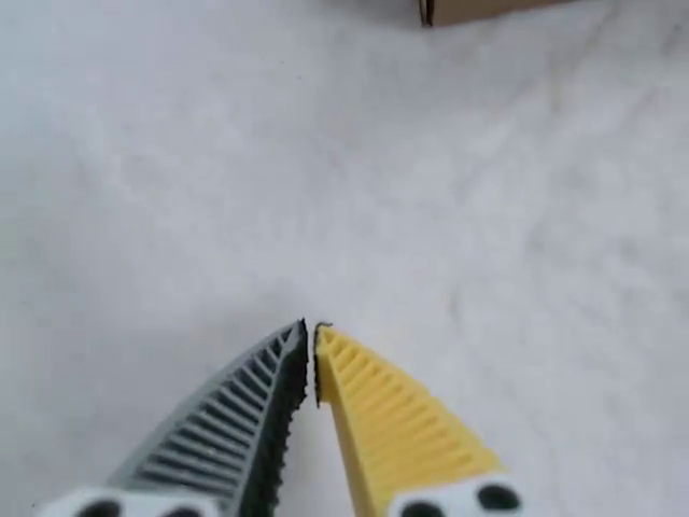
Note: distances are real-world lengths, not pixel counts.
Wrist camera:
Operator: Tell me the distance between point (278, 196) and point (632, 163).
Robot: 4.2 inches.
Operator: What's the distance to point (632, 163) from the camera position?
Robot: 5.7 inches.
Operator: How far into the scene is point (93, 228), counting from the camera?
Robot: 6.2 inches.
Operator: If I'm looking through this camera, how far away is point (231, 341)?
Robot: 5.8 inches.
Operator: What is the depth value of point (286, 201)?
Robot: 6.0 inches.
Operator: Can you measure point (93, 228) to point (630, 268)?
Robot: 6.5 inches.
